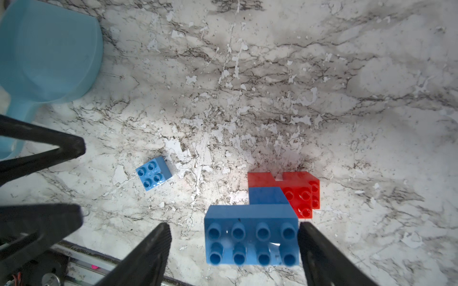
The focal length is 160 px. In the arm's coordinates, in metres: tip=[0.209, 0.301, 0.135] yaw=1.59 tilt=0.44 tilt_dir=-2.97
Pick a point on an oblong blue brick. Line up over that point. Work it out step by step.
Oblong blue brick: at (252, 237)
Where the gripper would land: (232, 227)
Gap right in the picture ≈ 0.012 m
Gap up in the picture ≈ -0.006 m
Picture right, in the arm's axes = (cos(yaw), sin(yaw)) = (cos(1.59), sin(1.59)) = (-0.019, 1.000)
Picture up, in the arm's axes = (-sin(yaw), cos(yaw)) = (-1.000, -0.019)
Move = gap right · picture right + gap up · picture up = 0.012 · (-0.019, 1.000) + (-0.006) · (-1.000, -0.019) = (0.006, 0.012) m
Target = tip + move = (0.209, 0.301) + (0.006, 0.012) = (0.215, 0.313) m
Distance to move = √(0.006² + 0.012²) = 0.013 m
Lined up already (within 0.02 m)? 0.013 < 0.02, so yes
